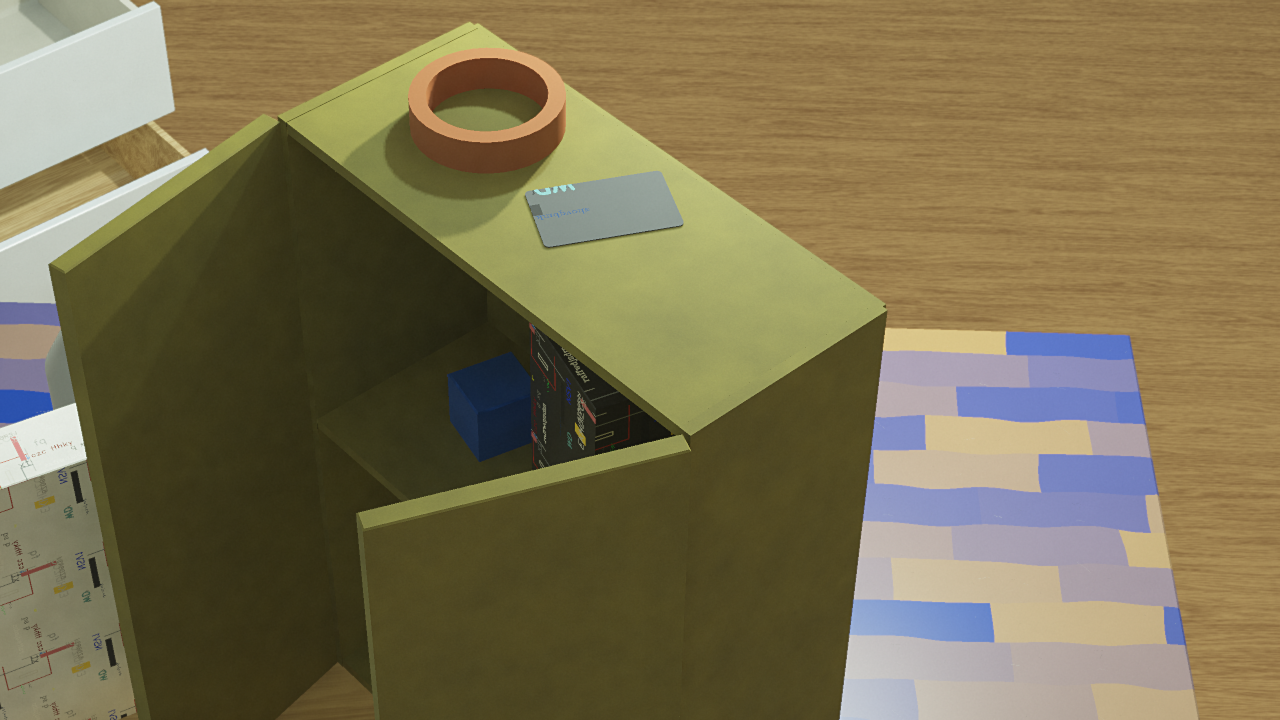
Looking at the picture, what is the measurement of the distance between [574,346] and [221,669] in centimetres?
50.8

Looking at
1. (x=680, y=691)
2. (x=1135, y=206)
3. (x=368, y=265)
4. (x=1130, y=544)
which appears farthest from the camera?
(x=1135, y=206)

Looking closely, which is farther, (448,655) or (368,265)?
(368,265)

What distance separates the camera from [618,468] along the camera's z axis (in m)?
1.289

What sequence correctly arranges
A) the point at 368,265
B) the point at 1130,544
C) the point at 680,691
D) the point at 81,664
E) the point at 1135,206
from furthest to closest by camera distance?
the point at 1135,206, the point at 1130,544, the point at 81,664, the point at 368,265, the point at 680,691

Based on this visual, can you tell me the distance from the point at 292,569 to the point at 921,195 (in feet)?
6.659

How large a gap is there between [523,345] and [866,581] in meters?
0.387

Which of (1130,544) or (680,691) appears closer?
(680,691)

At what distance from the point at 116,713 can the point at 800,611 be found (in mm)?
593

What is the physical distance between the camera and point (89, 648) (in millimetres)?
1758

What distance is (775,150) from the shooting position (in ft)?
12.120

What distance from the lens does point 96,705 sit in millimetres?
1800

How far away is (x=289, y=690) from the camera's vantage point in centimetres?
182.0

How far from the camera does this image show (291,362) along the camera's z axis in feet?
5.355

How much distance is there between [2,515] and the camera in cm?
163.4

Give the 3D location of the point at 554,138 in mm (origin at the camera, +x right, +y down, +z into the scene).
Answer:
(-53, -137, 1483)

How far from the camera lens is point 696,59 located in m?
3.864

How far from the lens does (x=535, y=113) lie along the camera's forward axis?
151.5 cm

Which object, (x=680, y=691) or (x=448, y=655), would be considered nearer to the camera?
(x=448, y=655)

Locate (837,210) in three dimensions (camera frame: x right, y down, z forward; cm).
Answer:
(29.5, -22.3, 359.1)

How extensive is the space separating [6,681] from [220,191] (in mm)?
463

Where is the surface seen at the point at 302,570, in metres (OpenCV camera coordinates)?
(-0.247, 0.154, 1.761)

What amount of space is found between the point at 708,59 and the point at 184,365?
2.416 metres
